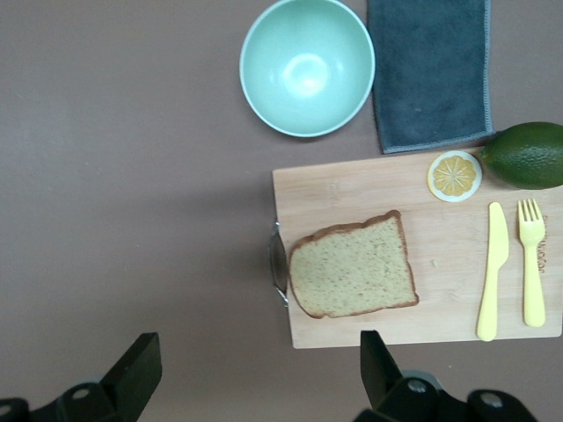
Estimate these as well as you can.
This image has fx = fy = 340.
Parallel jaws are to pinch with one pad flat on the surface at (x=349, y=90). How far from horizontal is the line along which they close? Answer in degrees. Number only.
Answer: 42
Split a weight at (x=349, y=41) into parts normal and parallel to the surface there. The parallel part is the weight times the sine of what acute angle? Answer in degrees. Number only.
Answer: 52
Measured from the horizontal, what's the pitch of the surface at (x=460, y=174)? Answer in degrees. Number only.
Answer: 2
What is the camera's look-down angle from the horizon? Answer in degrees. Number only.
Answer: 77
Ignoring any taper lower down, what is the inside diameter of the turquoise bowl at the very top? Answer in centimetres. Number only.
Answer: 12.6
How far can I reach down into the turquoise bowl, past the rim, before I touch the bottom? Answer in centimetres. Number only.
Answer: 4.2
